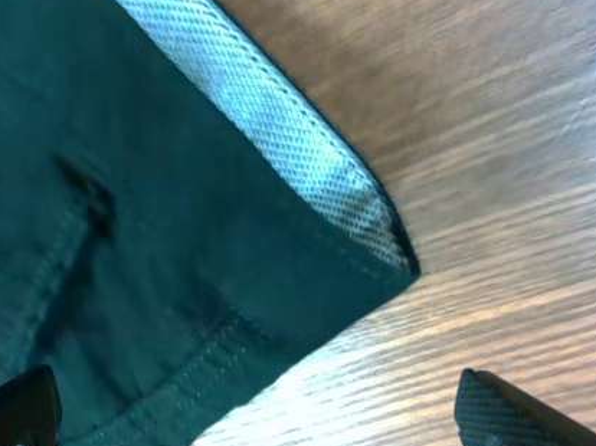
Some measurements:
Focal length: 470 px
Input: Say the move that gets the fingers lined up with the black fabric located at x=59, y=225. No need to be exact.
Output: 2 inches to the left; 1 inch up
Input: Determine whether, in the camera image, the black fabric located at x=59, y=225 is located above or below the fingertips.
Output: above
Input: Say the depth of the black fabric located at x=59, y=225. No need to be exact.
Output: 5 inches
